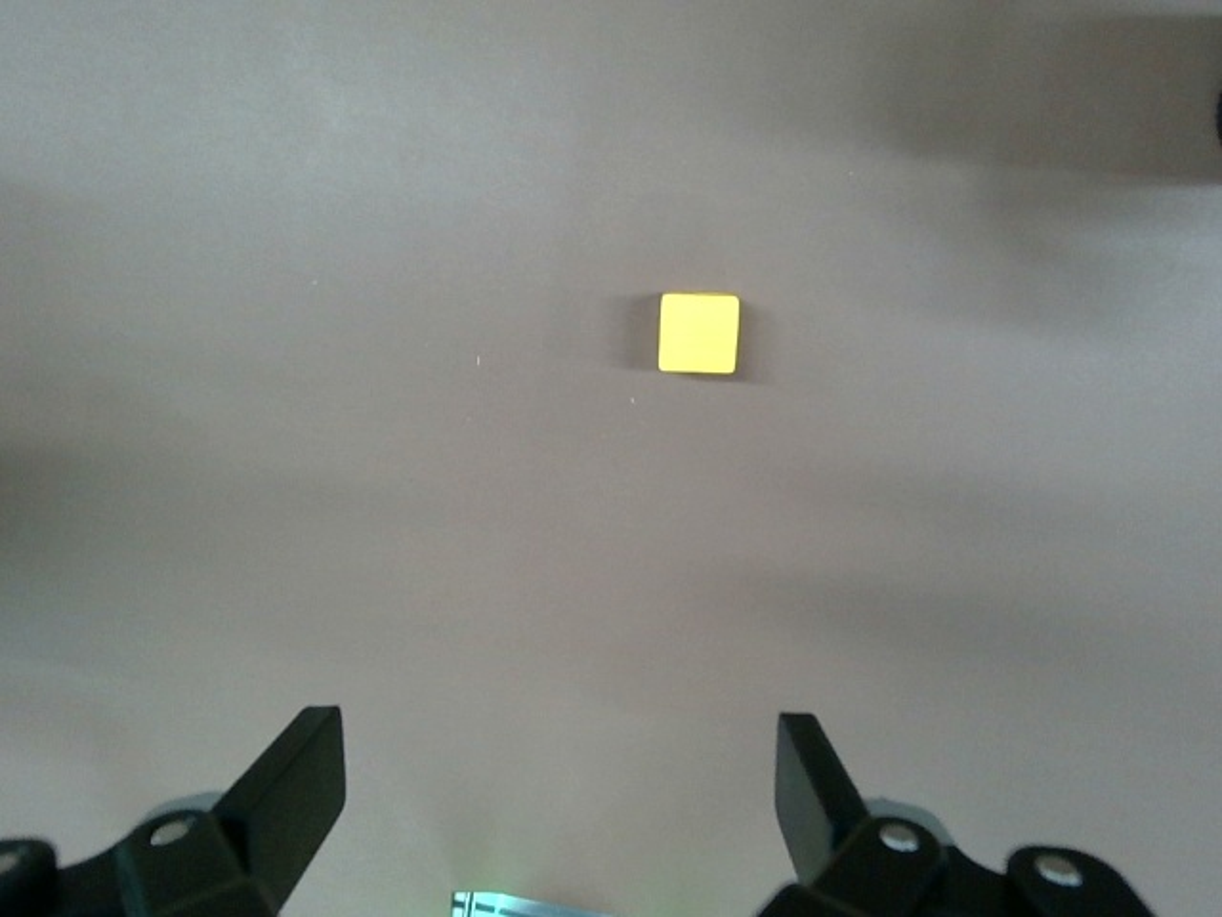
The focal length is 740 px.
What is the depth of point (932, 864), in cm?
9.9
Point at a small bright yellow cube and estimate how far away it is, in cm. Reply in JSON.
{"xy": [697, 333], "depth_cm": 47.8}
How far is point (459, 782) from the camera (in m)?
0.63
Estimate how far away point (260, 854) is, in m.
0.12
